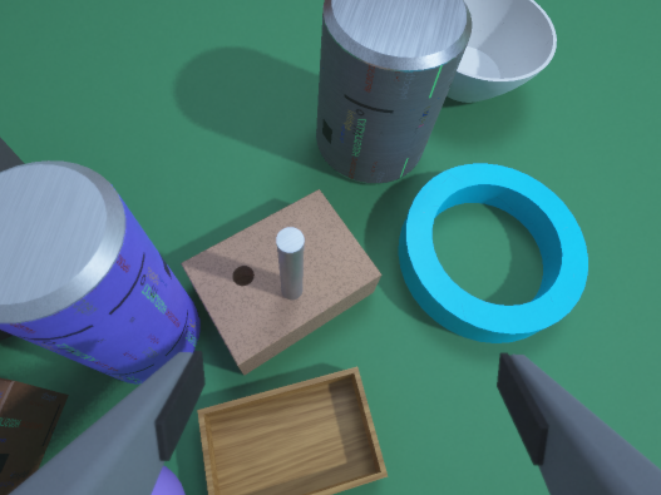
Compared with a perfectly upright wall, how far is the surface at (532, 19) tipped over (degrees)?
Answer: 17°
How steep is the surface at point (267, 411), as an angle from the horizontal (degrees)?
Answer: 0°
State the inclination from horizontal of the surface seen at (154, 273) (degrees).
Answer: 90°
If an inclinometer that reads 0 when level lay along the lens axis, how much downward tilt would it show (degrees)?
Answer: 67°
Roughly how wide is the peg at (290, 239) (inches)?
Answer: 0.4 in
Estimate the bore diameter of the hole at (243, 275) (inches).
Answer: 0.4 in
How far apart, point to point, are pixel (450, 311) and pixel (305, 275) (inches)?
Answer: 3.1 in
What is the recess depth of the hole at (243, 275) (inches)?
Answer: 0.6 in
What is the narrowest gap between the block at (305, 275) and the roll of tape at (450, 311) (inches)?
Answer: 0.8 in
